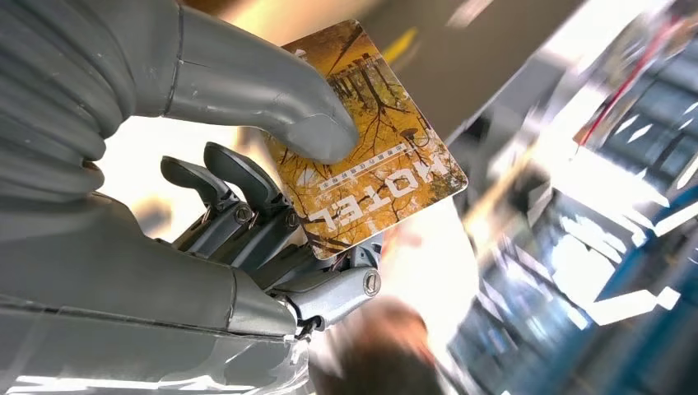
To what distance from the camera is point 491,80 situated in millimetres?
307

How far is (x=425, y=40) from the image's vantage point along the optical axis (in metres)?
0.373

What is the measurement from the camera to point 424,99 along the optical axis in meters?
0.328

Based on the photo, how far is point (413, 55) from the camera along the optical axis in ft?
1.210

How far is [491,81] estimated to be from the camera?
1.005 feet

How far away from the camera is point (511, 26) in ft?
1.093

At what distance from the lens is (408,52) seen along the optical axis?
37.5cm
